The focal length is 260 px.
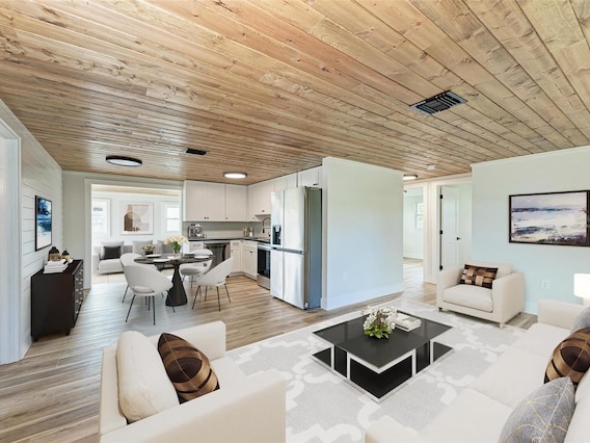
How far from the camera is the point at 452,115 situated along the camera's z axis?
2.59m

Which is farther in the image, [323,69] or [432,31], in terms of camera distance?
[323,69]

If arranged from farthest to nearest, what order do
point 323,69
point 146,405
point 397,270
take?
point 397,270 → point 323,69 → point 146,405

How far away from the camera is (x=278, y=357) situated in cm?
266

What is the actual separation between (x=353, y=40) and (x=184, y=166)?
394 cm

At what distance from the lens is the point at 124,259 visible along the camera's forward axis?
449 centimetres

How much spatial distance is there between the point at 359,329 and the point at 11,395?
3014 millimetres

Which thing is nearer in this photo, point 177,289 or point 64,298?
point 64,298

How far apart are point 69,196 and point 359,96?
5783 millimetres

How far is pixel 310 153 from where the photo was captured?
3.89m

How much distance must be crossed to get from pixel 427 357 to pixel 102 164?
18.2 ft

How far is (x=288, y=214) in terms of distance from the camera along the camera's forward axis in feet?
14.9

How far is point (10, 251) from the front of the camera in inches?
94.1

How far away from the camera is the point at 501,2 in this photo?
1.28 metres

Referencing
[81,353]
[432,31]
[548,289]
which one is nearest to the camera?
[432,31]

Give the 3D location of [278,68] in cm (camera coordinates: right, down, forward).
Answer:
(-11, -101, 173)

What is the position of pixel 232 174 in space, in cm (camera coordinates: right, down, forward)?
(-126, -93, 514)

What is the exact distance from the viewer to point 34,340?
113 inches

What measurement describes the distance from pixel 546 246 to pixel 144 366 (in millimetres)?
5254

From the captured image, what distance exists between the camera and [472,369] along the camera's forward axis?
8.23 ft

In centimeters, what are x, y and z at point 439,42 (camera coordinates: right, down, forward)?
(81, -100, 153)

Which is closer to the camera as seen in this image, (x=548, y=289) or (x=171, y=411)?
(x=171, y=411)

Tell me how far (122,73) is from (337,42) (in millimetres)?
1423
